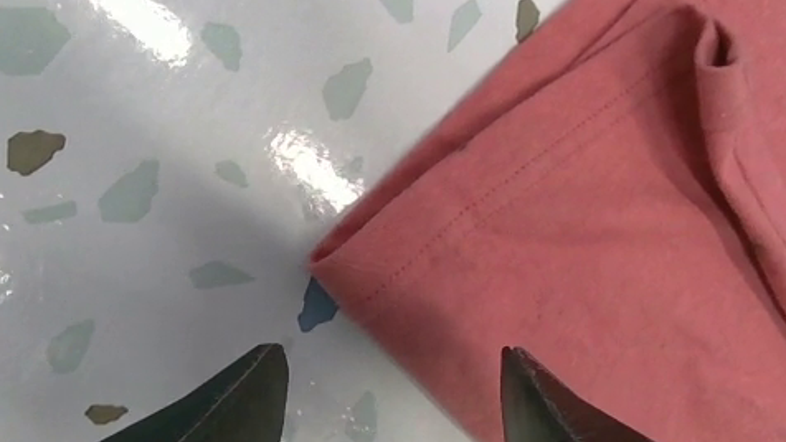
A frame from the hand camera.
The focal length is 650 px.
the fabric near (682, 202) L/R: Right
